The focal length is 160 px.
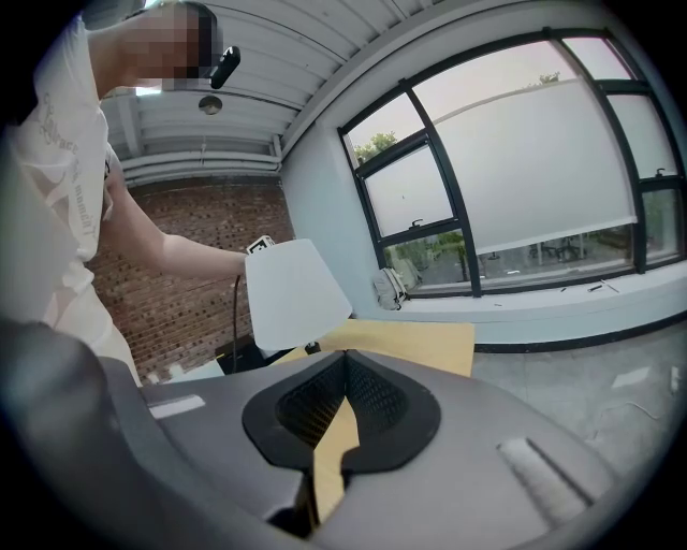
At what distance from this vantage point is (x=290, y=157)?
2022 millimetres

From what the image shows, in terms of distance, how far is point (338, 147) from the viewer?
162.5cm

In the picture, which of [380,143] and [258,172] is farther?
[258,172]

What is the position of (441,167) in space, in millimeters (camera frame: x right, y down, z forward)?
(823, -891, 1139)

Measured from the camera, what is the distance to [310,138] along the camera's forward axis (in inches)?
65.77

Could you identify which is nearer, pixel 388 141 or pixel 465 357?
pixel 465 357

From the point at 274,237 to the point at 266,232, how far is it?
0.420ft

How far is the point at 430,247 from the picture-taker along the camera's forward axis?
1494 millimetres

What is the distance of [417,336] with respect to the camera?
472mm

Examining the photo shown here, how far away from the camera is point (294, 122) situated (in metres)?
1.591

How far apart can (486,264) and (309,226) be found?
6.678 feet

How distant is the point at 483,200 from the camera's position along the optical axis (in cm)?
102.8

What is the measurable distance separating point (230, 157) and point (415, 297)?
2.645 meters

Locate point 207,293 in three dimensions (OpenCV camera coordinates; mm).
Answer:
(-1553, 261, 1492)

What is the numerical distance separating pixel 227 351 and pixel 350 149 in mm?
2592

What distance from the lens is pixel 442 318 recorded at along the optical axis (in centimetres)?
121.6

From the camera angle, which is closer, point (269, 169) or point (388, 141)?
point (388, 141)

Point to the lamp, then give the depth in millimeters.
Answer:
(289, 297), 254 millimeters
